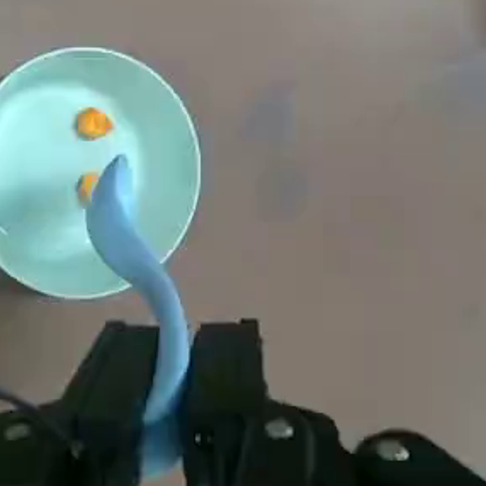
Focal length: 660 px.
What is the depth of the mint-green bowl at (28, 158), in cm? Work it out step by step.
True size ≈ 12.1 cm
Edge pixels: (81, 48), (81, 298)
Size in pixels = 298 - 48 = 250 px
Distance from the camera = focal length · true size / size in pixels = 660 · 12.1 / 250 = 31.9 cm
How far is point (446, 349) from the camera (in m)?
0.53
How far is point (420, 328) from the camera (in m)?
0.51
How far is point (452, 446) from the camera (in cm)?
53.3
